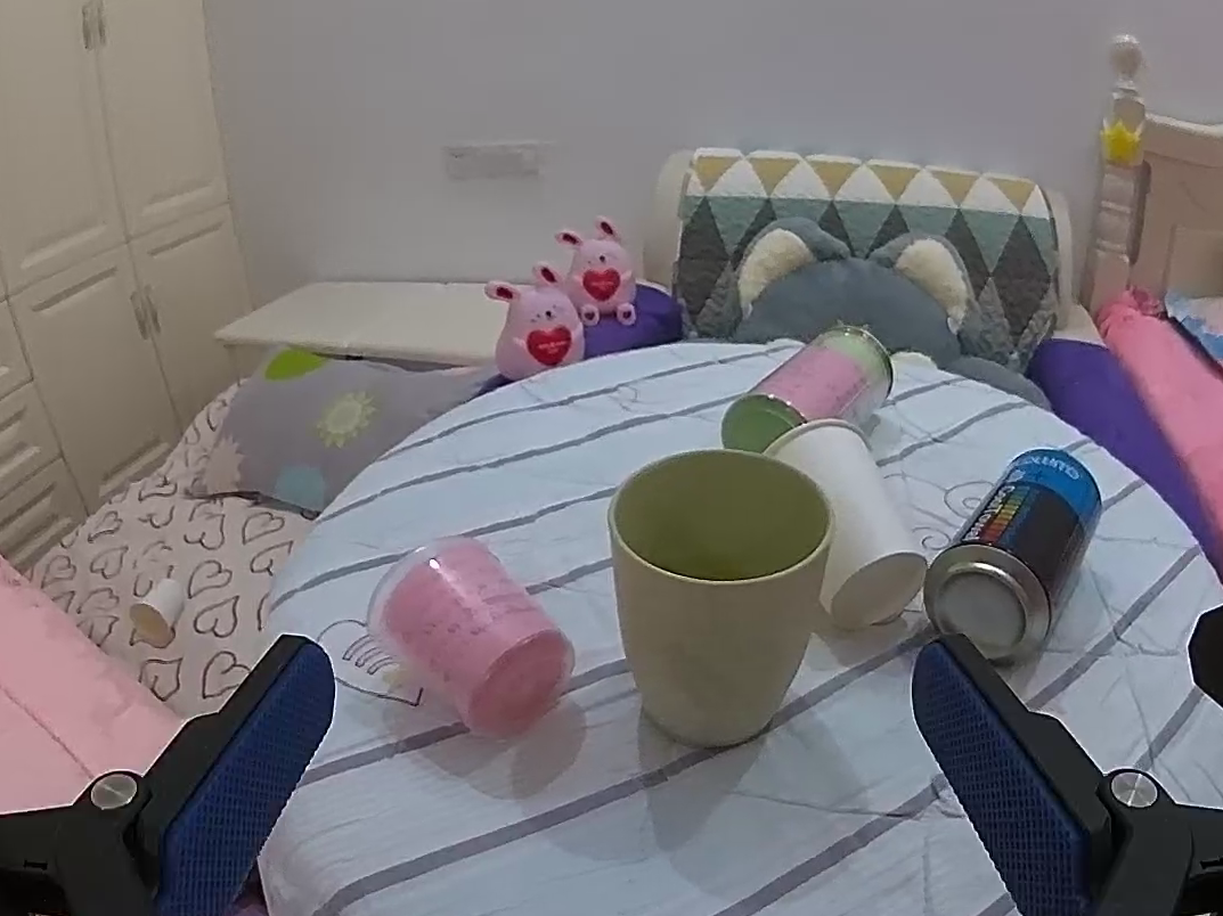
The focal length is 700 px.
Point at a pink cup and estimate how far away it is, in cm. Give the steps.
Location: (447, 606)
Edges: (397, 562), (550, 707)
Span in the image = sqrt((550 - 397)^2 + (707 - 562)^2) = 211 px
Real span ≈ 8.6 cm
Depth = focal length * real span / span in the image = 700 * 8.6 / 211 = 28.5 cm
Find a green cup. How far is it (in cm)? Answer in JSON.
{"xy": [719, 540], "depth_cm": 27.1}
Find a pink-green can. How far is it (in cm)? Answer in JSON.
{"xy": [839, 375], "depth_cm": 41.4}
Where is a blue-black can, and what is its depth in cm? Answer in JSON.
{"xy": [997, 586], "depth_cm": 25.8}
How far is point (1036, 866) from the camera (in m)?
0.063
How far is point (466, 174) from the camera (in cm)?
145.3
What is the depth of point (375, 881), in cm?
20.6
